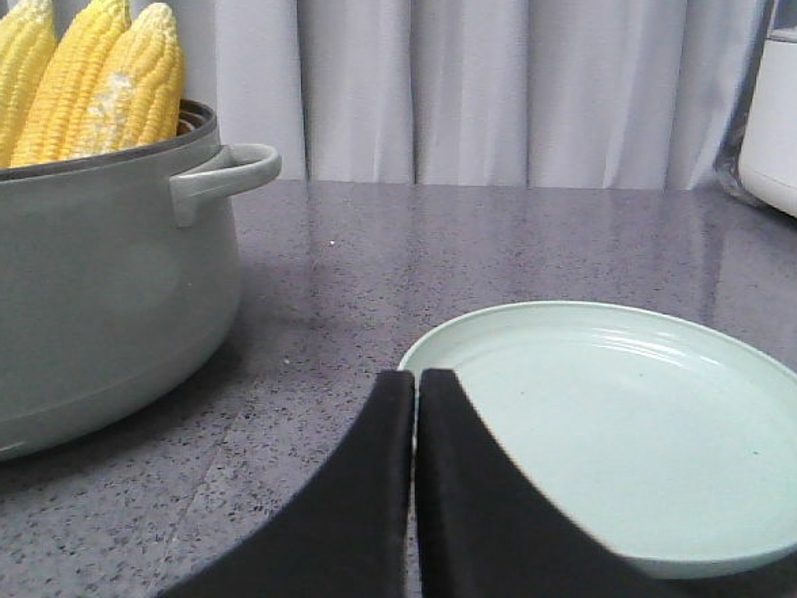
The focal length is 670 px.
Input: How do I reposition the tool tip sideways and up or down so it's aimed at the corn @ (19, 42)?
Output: left by 23 centimeters / up by 4 centimeters
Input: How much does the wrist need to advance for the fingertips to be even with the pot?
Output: 16 centimeters
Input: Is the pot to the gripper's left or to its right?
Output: left
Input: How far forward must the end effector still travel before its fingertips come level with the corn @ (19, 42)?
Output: 32 centimeters
